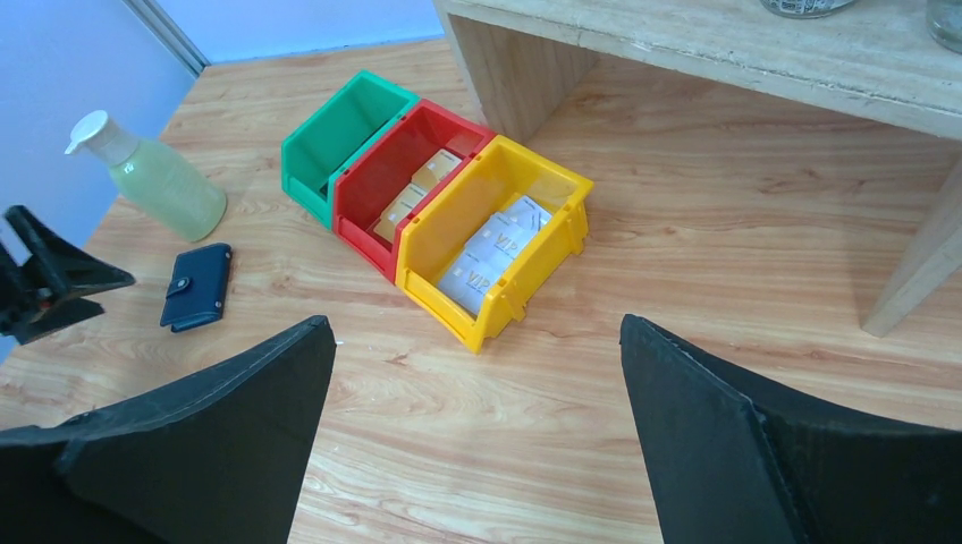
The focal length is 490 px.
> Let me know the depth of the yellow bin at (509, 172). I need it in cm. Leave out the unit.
50.5
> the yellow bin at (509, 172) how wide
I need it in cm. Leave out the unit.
12.7
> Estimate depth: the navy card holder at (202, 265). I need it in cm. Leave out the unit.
61.3
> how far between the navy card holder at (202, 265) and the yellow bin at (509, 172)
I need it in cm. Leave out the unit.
40.8
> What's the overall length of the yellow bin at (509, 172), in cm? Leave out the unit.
18.0
